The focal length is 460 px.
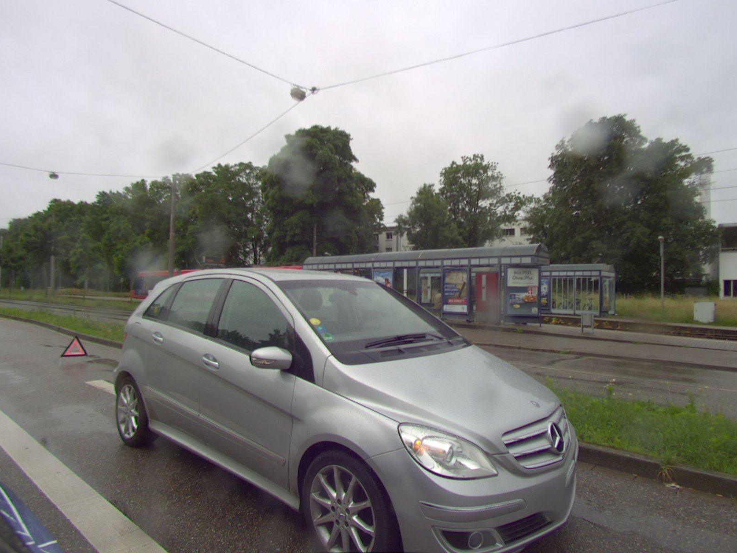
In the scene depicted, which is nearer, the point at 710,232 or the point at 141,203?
the point at 710,232

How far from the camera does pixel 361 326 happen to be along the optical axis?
4416 mm

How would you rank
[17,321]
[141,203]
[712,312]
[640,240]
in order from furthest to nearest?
1. [141,203]
2. [640,240]
3. [712,312]
4. [17,321]

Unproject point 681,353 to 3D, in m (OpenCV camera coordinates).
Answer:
(8.28, 1.98, 12.04)

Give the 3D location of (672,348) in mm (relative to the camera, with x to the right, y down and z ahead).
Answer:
(8652, 1982, 12965)

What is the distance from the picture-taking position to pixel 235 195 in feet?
184

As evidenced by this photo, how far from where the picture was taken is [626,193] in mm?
42507

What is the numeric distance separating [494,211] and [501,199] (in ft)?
15.5

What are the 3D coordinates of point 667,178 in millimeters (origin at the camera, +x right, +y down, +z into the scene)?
(26670, -8526, 40614)

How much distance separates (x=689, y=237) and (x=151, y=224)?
6877cm

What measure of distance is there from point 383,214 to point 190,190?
93.8ft

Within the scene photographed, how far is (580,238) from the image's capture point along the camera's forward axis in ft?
143

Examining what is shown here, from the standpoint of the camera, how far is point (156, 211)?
6829 cm

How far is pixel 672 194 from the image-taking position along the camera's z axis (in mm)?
40106

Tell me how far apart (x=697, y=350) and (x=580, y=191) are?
34912mm

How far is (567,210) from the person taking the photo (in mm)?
46424

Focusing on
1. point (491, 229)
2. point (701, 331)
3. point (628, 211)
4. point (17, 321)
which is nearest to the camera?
point (17, 321)

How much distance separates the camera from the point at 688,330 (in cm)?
2048

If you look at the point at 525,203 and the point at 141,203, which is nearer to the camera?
the point at 525,203

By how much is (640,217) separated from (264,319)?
4542 cm

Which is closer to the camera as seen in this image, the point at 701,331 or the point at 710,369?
the point at 710,369

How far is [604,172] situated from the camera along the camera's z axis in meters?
42.2

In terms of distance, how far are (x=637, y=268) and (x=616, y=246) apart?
2.77 meters
